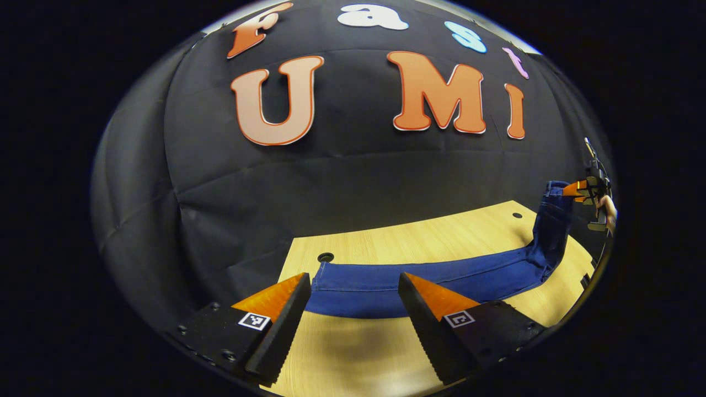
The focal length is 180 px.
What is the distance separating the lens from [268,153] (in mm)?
481

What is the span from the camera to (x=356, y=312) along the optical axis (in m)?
0.338

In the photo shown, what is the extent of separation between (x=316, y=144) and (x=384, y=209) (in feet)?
1.167

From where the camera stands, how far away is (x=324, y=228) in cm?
67.0

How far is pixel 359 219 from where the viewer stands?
26.00 inches

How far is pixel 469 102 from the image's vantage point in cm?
39.9

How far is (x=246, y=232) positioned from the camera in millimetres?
577

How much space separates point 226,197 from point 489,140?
991mm

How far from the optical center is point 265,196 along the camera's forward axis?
549mm

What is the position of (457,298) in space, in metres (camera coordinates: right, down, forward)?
(0.072, 0.074, 0.088)

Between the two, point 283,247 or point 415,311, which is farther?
point 283,247

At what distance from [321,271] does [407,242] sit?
313 millimetres

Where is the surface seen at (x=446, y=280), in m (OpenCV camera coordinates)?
(0.251, 0.239, 0.378)

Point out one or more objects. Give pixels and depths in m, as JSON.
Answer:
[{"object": "bench", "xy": [413, 237], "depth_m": 0.605}, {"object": "jeans", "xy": [441, 278], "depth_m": 0.390}]

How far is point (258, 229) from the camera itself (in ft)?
1.947

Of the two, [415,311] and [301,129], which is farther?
[301,129]

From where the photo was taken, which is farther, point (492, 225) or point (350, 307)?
point (492, 225)

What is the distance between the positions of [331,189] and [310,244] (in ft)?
0.836
